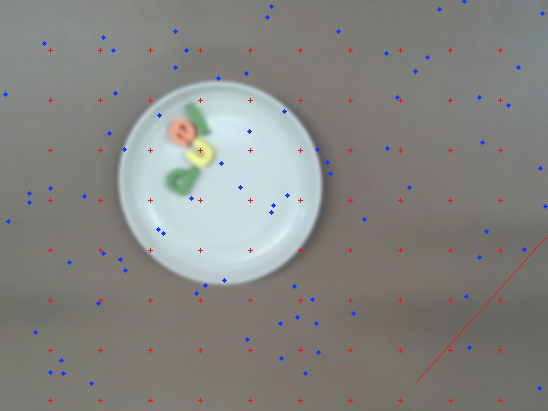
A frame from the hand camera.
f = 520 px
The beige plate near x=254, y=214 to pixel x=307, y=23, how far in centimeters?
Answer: 19.1
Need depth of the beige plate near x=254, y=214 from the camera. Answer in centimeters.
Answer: 53.3
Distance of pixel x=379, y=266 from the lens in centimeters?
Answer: 54.0
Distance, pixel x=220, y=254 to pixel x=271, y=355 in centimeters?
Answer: 12.9
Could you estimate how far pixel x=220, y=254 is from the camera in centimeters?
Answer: 54.0
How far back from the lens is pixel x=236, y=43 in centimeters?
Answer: 50.8
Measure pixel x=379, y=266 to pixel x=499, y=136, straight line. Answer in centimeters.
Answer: 17.4
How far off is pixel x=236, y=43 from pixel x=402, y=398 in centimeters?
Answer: 41.7
